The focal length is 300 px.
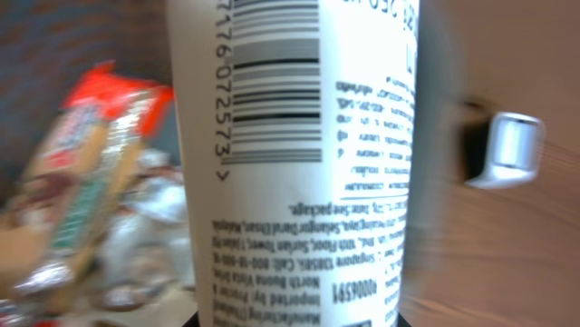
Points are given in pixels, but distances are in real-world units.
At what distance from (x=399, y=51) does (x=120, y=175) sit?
310 mm

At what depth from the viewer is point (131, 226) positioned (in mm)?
307

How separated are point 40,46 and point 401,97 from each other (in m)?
0.301

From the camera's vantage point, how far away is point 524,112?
1.872ft

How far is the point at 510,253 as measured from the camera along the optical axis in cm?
55.1

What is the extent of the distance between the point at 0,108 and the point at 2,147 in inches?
1.41

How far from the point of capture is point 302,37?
60 millimetres

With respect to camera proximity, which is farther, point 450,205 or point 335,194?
point 450,205

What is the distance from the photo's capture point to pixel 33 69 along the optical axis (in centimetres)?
24.2

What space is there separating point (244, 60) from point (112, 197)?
29.8cm

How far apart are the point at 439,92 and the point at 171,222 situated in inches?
20.90

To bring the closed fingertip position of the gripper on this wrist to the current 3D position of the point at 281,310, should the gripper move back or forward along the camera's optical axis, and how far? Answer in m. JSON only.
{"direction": "back", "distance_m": 0.035}

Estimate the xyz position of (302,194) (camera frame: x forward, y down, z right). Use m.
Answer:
(0.061, 0.006, 0.002)

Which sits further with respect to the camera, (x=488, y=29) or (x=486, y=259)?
(x=486, y=259)

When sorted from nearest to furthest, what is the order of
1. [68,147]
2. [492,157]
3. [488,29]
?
[68,147]
[488,29]
[492,157]

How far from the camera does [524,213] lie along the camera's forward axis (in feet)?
1.924

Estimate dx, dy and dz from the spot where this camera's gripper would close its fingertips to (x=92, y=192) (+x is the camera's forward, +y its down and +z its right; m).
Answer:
(0.187, -0.007, -0.192)

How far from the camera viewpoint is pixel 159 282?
0.297m

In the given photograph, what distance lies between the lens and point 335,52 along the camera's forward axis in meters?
0.061

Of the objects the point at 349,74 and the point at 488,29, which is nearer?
the point at 349,74

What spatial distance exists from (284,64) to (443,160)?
0.556 metres

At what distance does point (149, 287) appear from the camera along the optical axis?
29.4cm

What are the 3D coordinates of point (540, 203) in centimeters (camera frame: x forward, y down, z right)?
(60.9, 8.2, 52.1)

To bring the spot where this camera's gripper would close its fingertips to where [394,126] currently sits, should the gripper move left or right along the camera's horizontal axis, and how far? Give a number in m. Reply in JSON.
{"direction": "right", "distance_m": 0.025}

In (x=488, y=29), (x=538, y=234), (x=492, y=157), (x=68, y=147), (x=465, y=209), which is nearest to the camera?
(x=68, y=147)

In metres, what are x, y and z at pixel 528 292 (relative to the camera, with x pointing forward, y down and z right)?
(0.547, 0.241, 0.446)

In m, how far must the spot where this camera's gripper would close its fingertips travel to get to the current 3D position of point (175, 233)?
0.255
